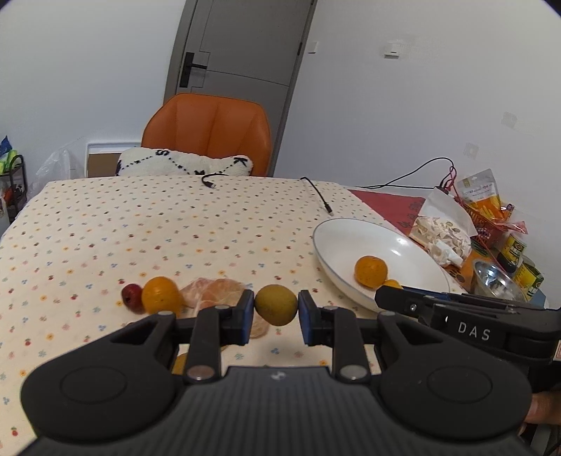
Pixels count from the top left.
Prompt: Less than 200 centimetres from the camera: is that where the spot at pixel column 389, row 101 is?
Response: Yes.

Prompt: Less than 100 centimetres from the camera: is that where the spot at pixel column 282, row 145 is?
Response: No.

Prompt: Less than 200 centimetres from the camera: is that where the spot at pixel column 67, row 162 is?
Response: Yes.

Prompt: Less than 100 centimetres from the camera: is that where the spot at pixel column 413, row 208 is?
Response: Yes.

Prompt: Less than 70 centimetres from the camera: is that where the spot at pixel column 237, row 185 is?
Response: Yes.

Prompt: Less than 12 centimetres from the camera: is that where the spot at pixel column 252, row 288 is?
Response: No.

